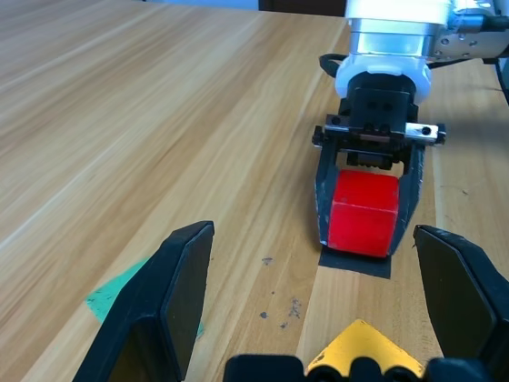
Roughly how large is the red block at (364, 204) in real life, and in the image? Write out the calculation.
True size ≈ 5.4 cm
Edge pixels: (357, 252), (370, 173)
Size in pixels = √((370 − 357)² + (252 − 173)²) = 80 px
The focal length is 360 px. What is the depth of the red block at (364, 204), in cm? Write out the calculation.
Distance = focal length × true size ÷ size in pixels = 360 × 5.4 ÷ 80 = 24.3 cm
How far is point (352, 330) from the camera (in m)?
0.162
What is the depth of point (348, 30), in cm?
61.2
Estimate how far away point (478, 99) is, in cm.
42.6
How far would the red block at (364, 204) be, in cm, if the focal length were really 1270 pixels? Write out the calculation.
Distance = focal length × true size ÷ size in pixels = 1270 × 5.4 ÷ 80 = 85.7 cm
